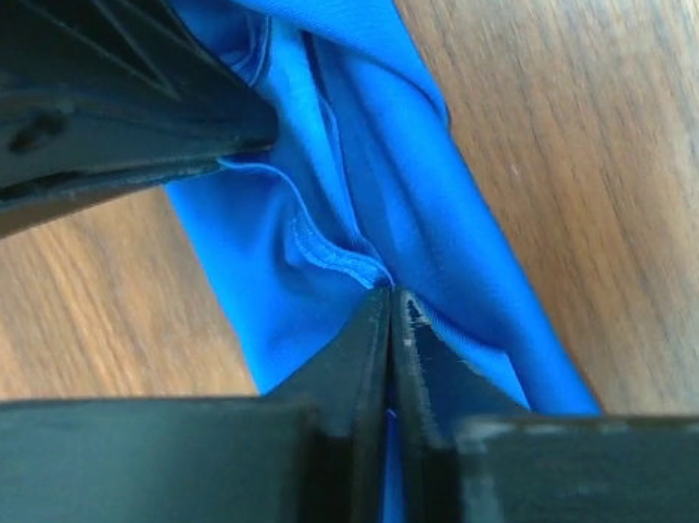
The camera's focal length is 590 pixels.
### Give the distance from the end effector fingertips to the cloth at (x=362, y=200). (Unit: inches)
1.1 inches

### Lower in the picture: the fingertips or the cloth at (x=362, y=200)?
the fingertips

